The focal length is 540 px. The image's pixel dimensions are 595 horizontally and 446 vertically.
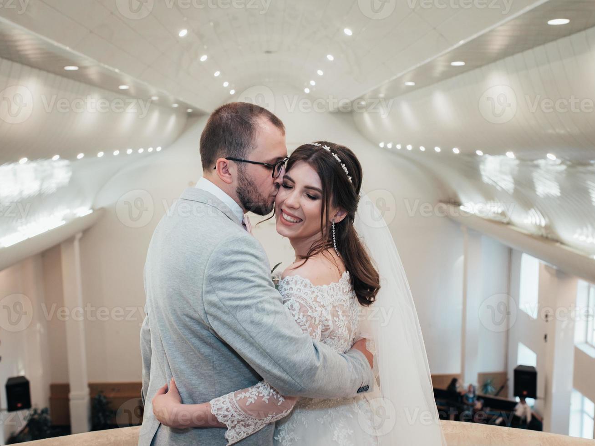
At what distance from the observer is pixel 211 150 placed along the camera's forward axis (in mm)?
1922

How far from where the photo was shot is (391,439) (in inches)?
94.5

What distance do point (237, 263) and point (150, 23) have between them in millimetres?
3704

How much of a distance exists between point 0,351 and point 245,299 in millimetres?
9913

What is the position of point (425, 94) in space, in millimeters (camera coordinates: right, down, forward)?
(1652, -1656, 7038)

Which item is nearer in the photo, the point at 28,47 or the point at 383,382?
the point at 383,382

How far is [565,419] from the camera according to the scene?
9.50m

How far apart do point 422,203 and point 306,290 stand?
39.5ft

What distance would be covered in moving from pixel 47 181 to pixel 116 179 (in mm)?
3807

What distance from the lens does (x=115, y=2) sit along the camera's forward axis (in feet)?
12.8

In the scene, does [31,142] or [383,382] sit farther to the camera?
[31,142]

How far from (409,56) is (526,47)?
1.31 m

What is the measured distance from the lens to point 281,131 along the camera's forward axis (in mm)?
1985

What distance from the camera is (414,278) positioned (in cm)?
1369

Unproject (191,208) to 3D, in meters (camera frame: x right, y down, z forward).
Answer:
(-0.35, -0.05, 1.80)

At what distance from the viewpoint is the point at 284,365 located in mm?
1610

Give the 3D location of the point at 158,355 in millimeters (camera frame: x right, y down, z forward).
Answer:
(-509, 485, 1977)

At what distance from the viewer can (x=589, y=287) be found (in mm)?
9658

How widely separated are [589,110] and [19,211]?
7.46 metres

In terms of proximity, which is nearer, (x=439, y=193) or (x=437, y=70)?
(x=437, y=70)

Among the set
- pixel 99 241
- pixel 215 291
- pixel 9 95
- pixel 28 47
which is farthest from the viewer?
pixel 99 241

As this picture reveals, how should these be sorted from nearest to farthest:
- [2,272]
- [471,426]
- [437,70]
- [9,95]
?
[471,426]
[9,95]
[437,70]
[2,272]

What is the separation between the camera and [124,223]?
41.8ft
